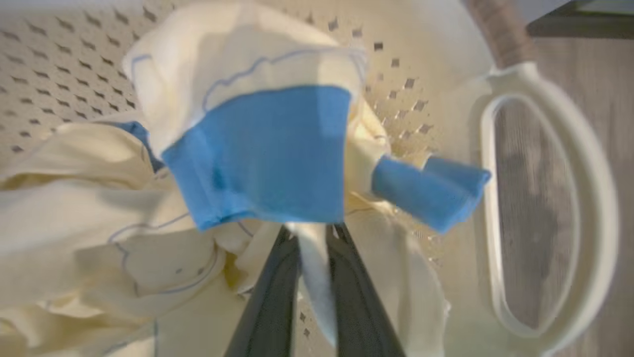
<question>How far away does the surface at (x=560, y=41) sit from the point where this was shot?</question>
<answer>Roughly 35.7 cm from the viewpoint.</answer>
